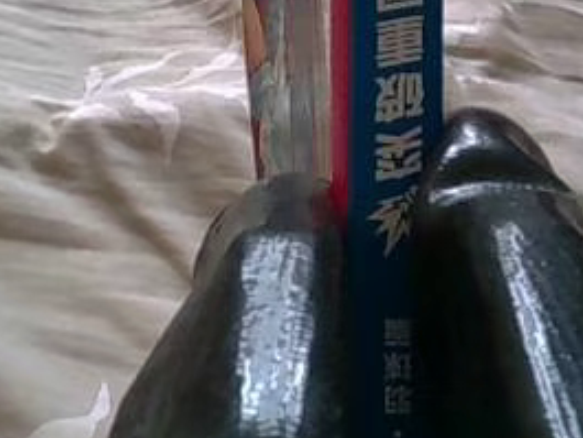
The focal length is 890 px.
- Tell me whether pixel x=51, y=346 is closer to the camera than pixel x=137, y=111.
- Yes.
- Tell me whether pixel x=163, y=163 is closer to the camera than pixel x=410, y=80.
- No.
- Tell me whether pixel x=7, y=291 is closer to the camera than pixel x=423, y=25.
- No.
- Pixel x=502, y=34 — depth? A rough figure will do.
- 445 millimetres.
